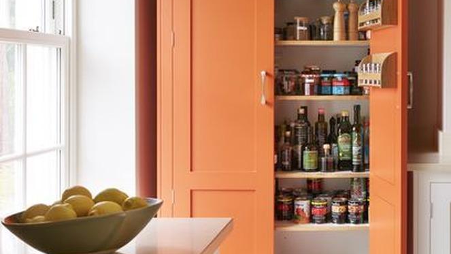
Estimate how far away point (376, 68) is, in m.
3.12
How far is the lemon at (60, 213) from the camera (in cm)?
151.9
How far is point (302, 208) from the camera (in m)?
3.66
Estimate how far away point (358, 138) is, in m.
3.64
